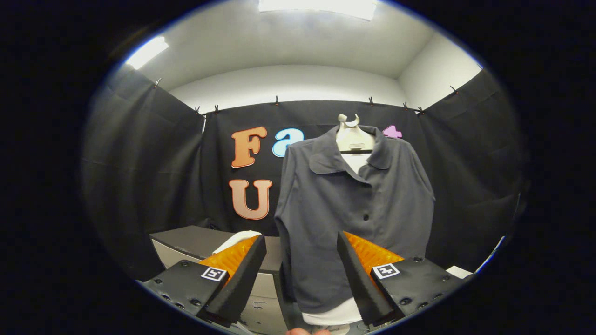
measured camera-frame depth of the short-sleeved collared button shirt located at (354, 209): 356mm
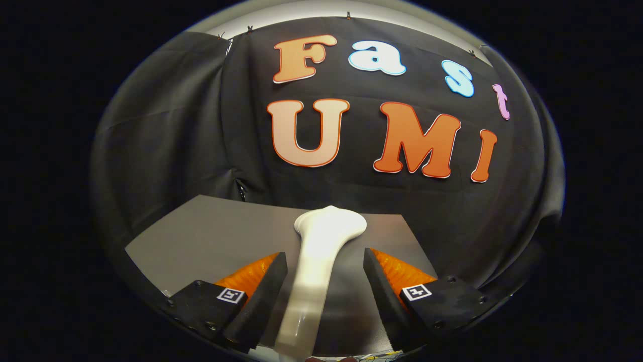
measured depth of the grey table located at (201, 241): 206mm
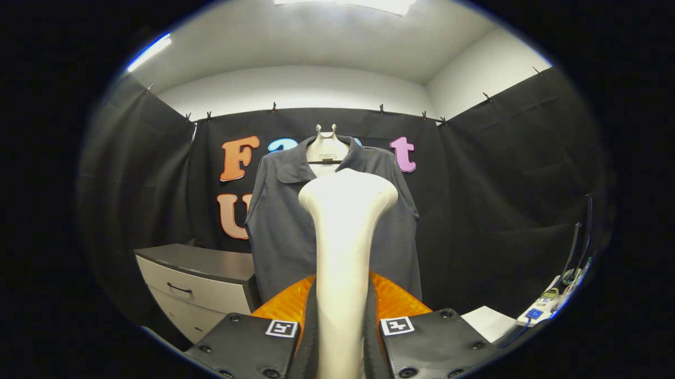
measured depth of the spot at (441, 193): 1093mm
